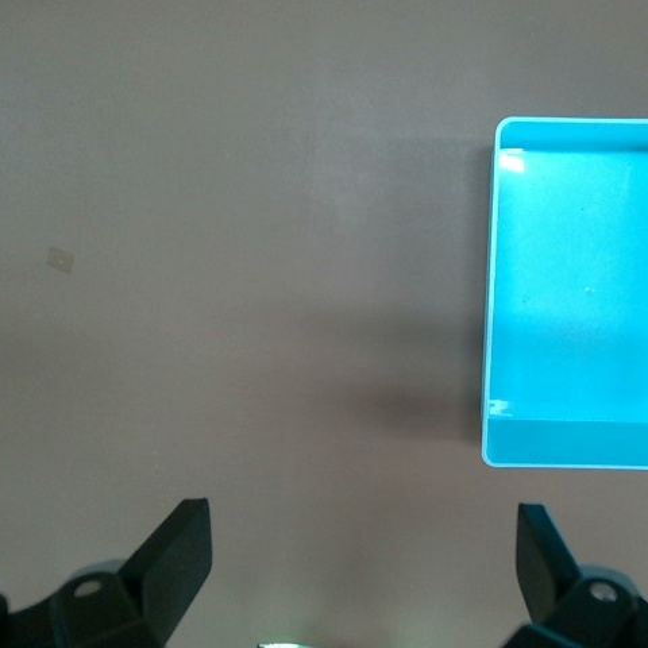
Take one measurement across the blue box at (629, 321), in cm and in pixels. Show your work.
Physical span ≈ 31.6 cm
Endpoints: (623, 468), (639, 118)
Span in pixels = √((639 − 623)² + (468 − 118)²) = 350 px
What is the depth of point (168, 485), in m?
0.628
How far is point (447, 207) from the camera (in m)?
0.555
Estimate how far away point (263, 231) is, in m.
0.568
